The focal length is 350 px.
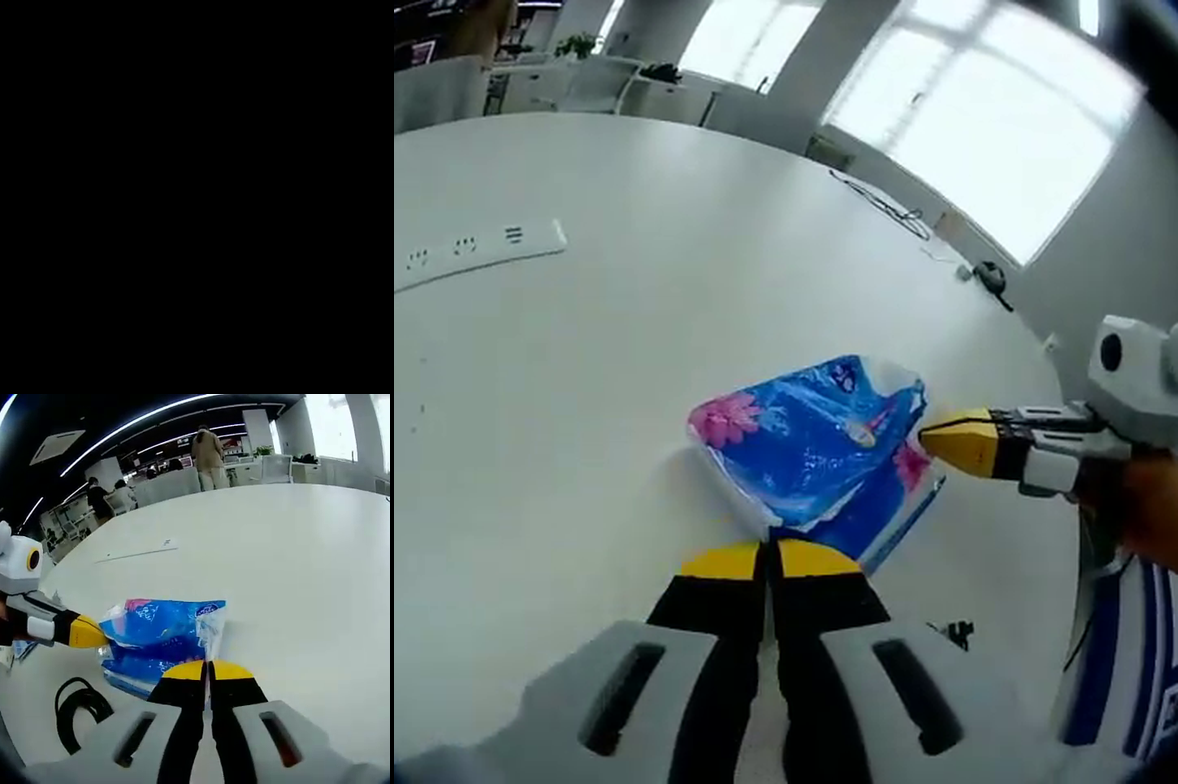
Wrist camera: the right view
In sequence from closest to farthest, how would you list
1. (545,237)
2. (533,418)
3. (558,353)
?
(533,418) → (558,353) → (545,237)

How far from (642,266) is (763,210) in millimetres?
261

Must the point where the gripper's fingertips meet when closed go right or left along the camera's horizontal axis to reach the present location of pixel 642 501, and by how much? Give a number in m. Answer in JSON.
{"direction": "left", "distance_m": 0.052}

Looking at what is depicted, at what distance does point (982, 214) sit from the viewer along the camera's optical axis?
162.6 cm

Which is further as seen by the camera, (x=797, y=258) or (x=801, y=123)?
(x=801, y=123)

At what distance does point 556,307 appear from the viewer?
6.61 inches

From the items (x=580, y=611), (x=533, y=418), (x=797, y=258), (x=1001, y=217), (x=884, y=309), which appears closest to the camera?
(x=580, y=611)

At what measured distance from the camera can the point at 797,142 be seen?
1.223 meters

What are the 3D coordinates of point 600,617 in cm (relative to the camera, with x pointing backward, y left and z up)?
(-9.5, 6.8, -8.5)

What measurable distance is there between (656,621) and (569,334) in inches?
6.32

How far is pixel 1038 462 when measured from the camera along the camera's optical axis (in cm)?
14.2

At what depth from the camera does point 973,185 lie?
1586 millimetres

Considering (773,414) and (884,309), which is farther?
(884,309)

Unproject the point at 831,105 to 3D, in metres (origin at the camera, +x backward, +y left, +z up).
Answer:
(-1.842, -0.358, 2.076)

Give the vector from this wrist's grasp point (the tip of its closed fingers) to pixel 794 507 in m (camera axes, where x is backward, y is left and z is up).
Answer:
(-0.002, -0.012, 0.005)

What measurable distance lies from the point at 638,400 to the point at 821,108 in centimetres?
273.6

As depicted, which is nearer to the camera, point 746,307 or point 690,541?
point 690,541

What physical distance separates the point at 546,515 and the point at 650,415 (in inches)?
2.85

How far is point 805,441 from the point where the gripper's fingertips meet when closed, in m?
0.040

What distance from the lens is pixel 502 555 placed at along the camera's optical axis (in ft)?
0.284

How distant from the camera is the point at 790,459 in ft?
0.458

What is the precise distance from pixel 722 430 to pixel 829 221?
0.515 metres

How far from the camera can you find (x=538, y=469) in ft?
0.379

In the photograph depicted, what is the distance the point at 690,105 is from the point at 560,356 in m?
3.298

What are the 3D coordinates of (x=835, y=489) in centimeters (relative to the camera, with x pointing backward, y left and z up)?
(-13.9, -2.1, -4.1)

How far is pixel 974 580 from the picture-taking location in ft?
0.637

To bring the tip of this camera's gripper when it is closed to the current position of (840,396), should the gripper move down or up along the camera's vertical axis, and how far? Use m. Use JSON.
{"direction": "up", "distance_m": 0.047}
